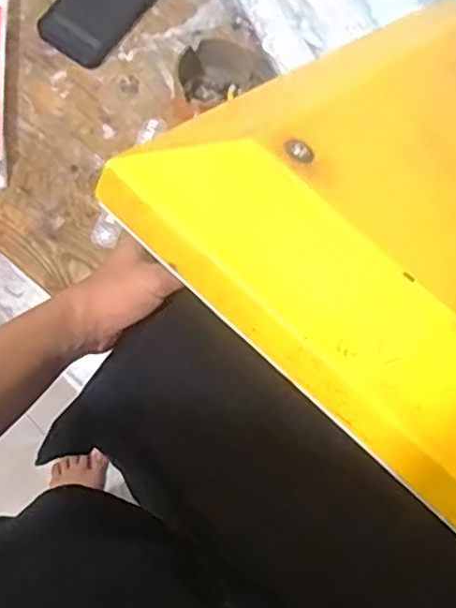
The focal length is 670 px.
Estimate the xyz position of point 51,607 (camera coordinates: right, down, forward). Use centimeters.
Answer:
(-16.6, 28.7, 60.3)

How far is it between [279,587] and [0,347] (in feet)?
1.206

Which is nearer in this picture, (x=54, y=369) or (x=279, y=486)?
(x=54, y=369)

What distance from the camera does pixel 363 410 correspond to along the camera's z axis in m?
0.264

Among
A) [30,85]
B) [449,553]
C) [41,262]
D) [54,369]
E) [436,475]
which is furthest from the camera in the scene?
[30,85]

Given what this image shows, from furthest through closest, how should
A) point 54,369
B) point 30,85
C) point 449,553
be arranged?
point 30,85
point 449,553
point 54,369

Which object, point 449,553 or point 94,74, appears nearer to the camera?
point 449,553

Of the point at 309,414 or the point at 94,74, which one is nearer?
the point at 309,414

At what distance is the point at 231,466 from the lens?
0.659 metres

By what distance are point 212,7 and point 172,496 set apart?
55.4 cm

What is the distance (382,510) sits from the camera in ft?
2.082

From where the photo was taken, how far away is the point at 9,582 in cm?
59.3

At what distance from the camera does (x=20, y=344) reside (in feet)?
1.523

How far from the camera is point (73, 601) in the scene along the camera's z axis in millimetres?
610

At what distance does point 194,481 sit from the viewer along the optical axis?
655 millimetres

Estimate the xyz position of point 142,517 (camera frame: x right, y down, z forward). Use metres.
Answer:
(-0.084, 0.211, 0.643)

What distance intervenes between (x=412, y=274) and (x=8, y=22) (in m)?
0.670

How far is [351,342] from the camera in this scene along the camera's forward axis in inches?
10.40

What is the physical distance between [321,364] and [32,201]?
0.521 m

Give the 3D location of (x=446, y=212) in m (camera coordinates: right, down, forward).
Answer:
(0.097, -0.039, 0.310)

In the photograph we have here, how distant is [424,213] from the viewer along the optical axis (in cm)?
30.3

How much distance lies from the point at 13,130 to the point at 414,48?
47.2 cm

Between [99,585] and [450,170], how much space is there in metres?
0.496
